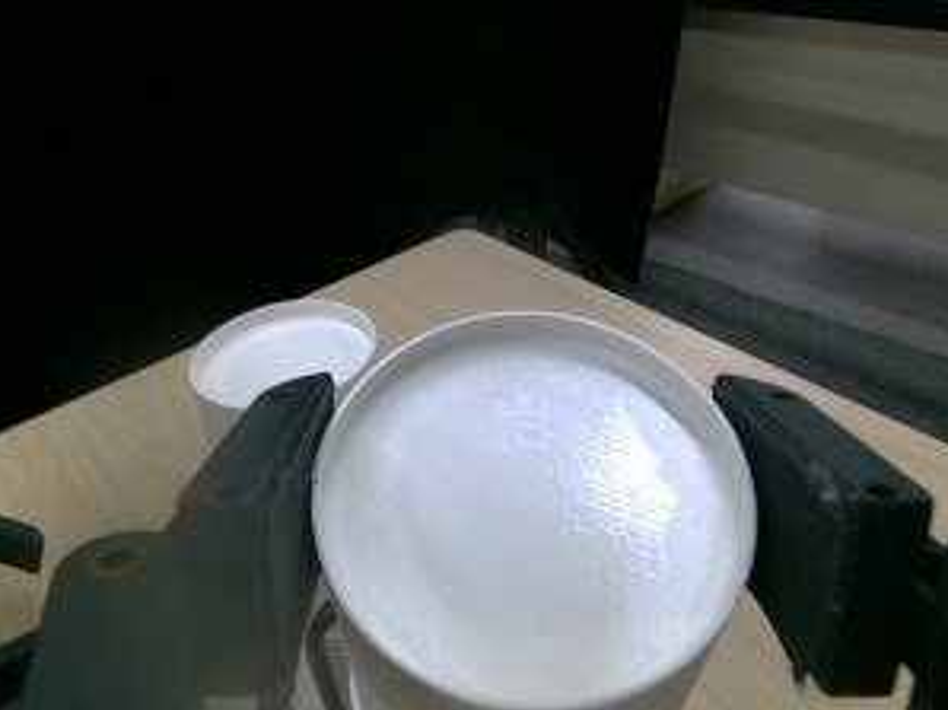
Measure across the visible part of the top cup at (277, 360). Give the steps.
Actual span ~ 5.3 cm
Endpoints: (196, 390), (373, 326)
Apparent span = sqrt((373 - 196)**2 + (390 - 326)**2) = 188 px
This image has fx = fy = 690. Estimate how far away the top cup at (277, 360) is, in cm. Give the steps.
Distance from the camera = focal length * actual span / apparent span = 690 * 5.3 / 188 = 19.5 cm
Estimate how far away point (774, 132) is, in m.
1.51
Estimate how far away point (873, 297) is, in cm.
161.3
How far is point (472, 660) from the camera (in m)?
0.07
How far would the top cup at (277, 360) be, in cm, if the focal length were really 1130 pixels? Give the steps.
Distance from the camera = focal length * actual span / apparent span = 1130 * 5.3 / 188 = 31.9 cm
